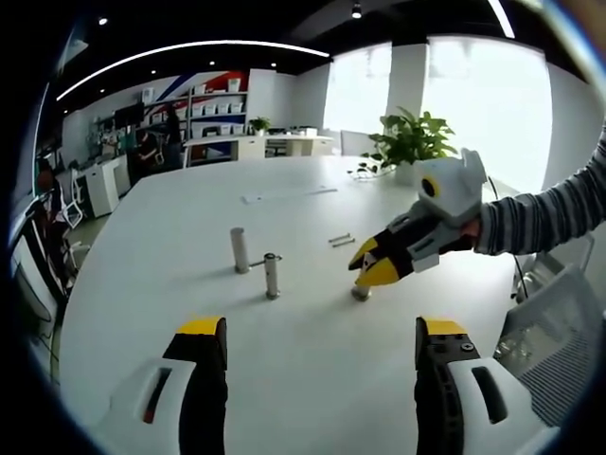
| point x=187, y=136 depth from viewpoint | 3.67 metres. |
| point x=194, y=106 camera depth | 3.52 metres. |
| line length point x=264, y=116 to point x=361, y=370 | 5.77 metres. |
